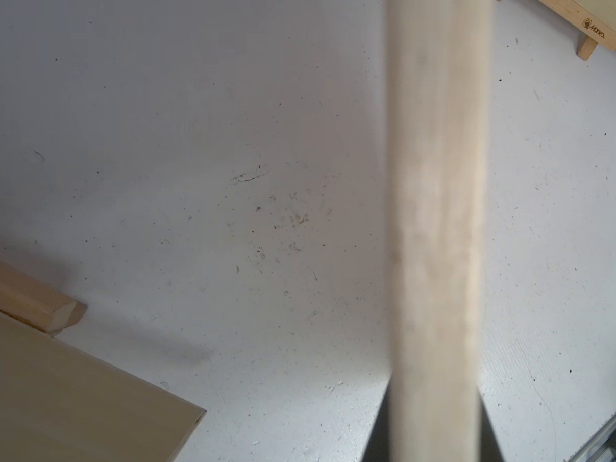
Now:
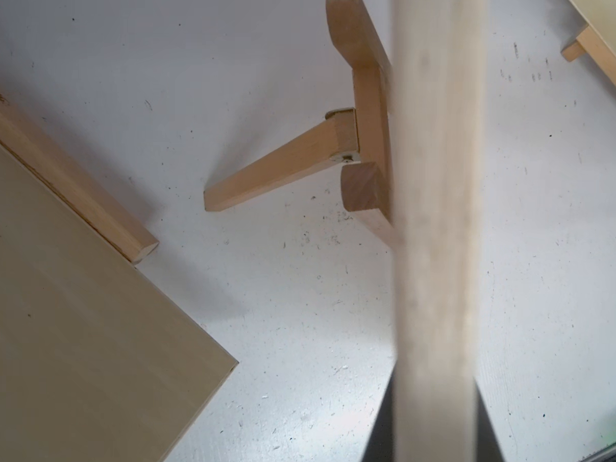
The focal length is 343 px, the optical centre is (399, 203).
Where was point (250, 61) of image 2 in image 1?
[154, 80]
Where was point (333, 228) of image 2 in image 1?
[291, 235]
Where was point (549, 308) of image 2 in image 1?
[546, 256]
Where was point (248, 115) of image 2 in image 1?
[165, 138]
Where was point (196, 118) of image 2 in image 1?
[104, 156]
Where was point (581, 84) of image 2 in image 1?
[519, 22]
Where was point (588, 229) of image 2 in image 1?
[565, 164]
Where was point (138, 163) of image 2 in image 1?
[43, 223]
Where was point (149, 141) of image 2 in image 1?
[51, 195]
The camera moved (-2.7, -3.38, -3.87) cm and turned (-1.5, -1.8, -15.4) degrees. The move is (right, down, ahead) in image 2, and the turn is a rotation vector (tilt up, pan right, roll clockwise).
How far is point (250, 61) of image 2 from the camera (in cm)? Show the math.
Same point in image 1: (154, 80)
Lens distortion: small, but non-square pixels can throw off triangulation
Depth by eye ≈ 38.3 cm
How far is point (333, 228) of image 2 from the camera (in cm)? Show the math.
Same point in image 1: (291, 235)
Lens distortion: small
Without the rotation = (291, 235) rotated by (1.5, 1.8, 15.4) degrees = (299, 198)
Disparity in x = 299 - 333 = -34 px
Pixels from centre = 299 - 399 = -100 px
Depth = (focal length · move right - pixels from centre · move ahead) / disparity = (343 · (-2.7) - (-100) · (-3.87)) / (-34) = (-926.1 - 387) / (-34) = -1313.1 / (-34) = 38.6 cm
